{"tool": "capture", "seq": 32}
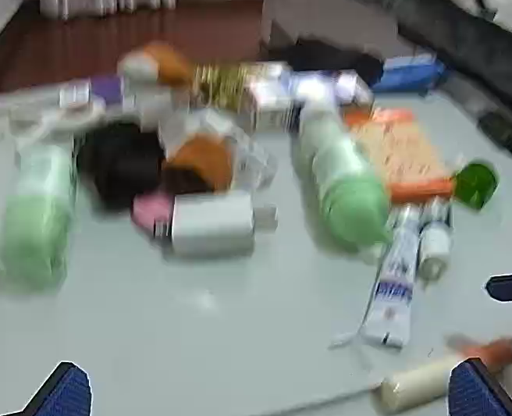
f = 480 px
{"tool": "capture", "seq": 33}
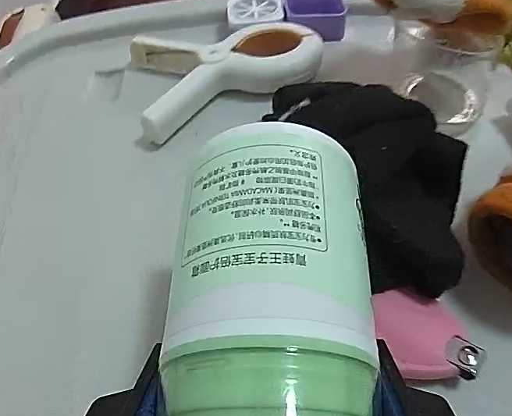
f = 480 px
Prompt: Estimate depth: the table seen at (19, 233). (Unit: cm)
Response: 18 cm

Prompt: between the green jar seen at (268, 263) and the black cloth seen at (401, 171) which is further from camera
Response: the black cloth

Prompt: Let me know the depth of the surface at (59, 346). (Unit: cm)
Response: 15 cm

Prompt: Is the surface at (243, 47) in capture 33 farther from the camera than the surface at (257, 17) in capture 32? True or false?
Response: false

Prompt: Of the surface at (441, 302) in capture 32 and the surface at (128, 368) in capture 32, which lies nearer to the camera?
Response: the surface at (128, 368) in capture 32

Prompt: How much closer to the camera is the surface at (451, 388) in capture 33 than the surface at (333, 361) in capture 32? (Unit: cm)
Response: 11 cm

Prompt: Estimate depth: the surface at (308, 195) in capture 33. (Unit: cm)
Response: 10 cm

